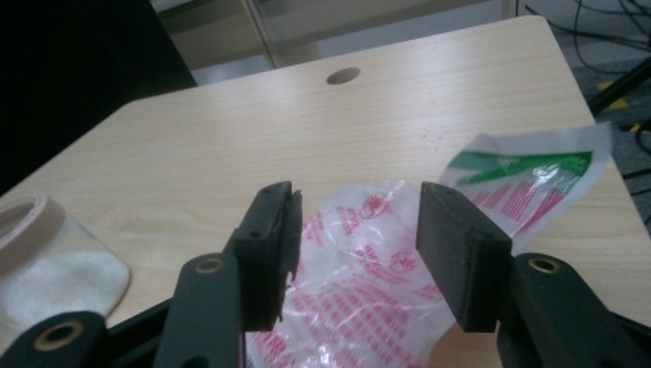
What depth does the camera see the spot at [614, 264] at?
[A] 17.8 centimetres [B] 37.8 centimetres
[A]

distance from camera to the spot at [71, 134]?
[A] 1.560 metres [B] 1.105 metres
[B]

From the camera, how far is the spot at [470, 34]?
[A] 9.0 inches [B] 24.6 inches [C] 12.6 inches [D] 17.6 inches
[D]

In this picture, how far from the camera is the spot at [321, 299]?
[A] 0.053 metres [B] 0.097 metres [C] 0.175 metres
[C]

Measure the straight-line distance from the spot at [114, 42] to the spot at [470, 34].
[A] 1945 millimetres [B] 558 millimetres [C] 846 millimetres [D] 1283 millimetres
[D]

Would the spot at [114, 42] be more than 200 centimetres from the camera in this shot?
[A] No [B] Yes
[A]

